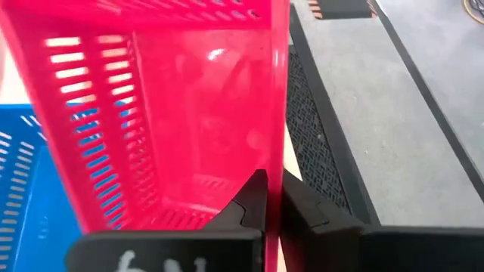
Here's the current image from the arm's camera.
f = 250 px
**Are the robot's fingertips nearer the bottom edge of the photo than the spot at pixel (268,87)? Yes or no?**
Yes.

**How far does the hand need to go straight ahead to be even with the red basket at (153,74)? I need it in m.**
About 0.081 meters.

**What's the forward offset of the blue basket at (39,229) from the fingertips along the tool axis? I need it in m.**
About 0.082 meters.

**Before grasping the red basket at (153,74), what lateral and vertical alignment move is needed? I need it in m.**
Left by 0.074 meters; up by 0.037 meters.

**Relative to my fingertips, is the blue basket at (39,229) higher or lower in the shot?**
Lower.

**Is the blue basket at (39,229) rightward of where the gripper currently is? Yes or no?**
No.

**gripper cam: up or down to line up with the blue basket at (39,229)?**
Down.

